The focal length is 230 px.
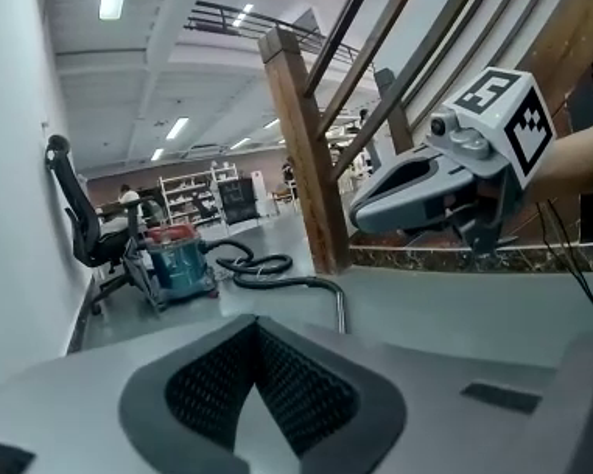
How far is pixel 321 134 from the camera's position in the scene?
3.537 feet

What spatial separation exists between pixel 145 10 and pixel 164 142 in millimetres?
3805

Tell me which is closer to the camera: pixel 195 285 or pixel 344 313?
pixel 344 313

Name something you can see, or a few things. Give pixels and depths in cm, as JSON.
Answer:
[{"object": "office chair", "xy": [75, 227], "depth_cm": 106.9}]

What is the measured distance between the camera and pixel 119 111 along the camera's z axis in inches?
125.30

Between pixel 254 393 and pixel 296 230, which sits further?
pixel 296 230

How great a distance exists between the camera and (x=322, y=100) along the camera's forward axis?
16.503ft

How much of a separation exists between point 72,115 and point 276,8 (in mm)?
4830

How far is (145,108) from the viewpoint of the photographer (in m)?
3.250

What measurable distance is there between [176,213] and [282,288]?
5.271m

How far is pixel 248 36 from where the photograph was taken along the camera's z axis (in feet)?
10.008

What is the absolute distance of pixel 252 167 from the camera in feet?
19.654

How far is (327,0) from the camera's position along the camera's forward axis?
4.172 meters

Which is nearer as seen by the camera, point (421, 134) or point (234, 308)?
point (234, 308)

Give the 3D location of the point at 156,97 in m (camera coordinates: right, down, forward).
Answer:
(-2.467, -2.511, 3.260)

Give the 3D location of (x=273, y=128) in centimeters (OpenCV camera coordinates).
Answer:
(-53.6, -276.3, 552.2)

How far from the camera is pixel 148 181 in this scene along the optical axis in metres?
5.285

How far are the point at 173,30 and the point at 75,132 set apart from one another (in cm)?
345.3
